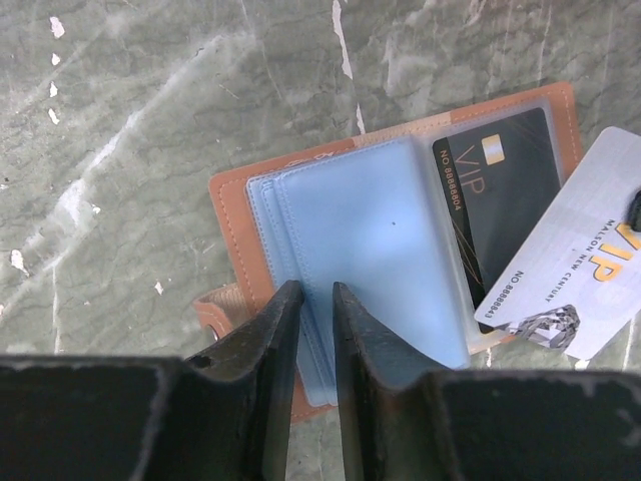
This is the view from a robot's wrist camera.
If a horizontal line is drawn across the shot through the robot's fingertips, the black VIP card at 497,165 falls above it.
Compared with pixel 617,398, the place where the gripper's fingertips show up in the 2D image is higher.
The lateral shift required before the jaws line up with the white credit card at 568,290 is 9.5 cm right.
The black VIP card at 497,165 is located 8.9 cm from the end effector's fingertips.
